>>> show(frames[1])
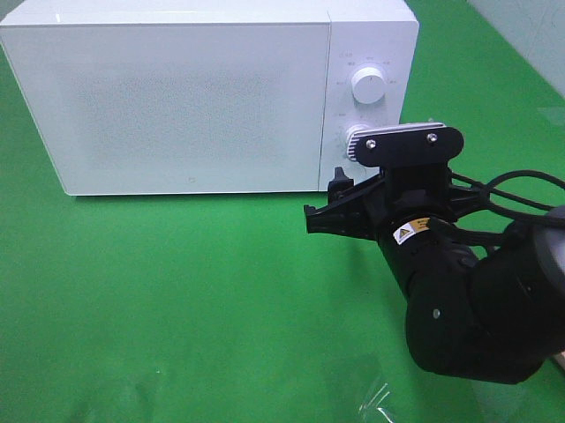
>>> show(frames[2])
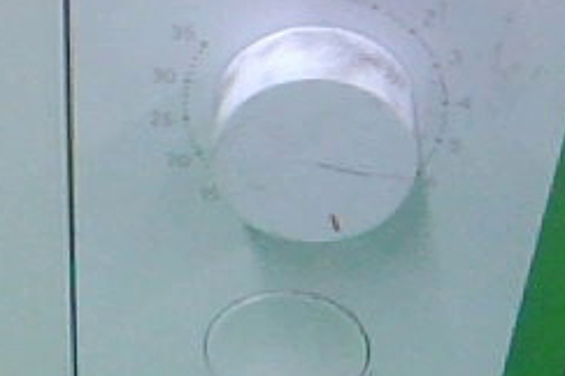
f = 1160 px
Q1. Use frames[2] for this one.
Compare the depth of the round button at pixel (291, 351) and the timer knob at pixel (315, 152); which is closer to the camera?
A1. the timer knob

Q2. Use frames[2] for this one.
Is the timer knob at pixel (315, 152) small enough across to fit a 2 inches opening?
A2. yes

